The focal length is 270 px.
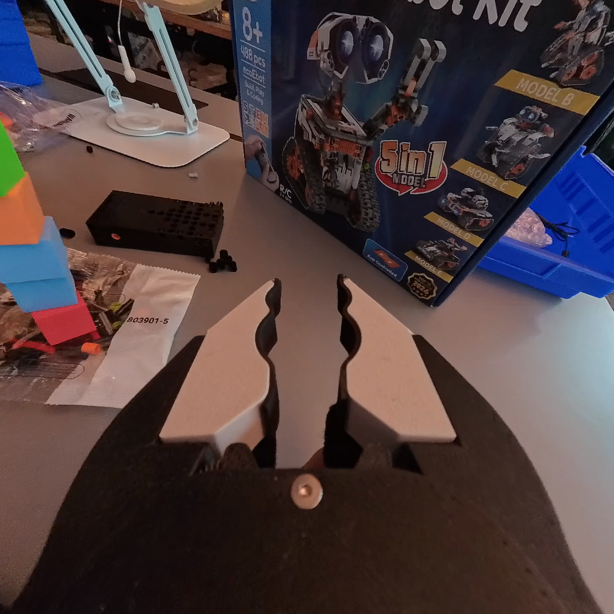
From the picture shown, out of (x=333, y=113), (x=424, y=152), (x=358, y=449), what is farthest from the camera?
(x=333, y=113)

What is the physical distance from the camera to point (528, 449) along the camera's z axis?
19.7 cm

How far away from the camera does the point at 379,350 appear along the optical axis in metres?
0.087

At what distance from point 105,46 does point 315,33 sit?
2825 mm

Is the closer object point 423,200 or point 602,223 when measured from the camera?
point 423,200

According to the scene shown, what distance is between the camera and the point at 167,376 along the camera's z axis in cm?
7.7

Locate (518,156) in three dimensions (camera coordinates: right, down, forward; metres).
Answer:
(0.130, -0.092, 0.162)

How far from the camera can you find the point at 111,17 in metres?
1.650

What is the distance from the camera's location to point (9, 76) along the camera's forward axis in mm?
408

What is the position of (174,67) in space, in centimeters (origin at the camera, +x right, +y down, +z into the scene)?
(-16.7, -30.3, 34.1)

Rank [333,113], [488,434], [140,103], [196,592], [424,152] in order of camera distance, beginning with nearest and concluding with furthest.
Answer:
[196,592] → [488,434] → [424,152] → [333,113] → [140,103]

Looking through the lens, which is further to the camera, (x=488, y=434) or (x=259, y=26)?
(x=259, y=26)

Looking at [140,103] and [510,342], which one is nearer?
[510,342]

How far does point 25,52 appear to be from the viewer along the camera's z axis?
1.356ft

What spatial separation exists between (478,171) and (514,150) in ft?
0.071

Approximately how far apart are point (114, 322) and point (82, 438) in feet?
0.259

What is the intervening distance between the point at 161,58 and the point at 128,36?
39.8 cm

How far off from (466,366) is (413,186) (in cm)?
16.1

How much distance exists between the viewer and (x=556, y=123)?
0.472 ft

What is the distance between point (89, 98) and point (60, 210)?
32.7cm

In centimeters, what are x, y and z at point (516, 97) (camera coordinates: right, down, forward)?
(11.8, -11.8, 14.9)

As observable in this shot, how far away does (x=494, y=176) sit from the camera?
0.176 meters

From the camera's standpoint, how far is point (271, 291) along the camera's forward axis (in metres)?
0.119
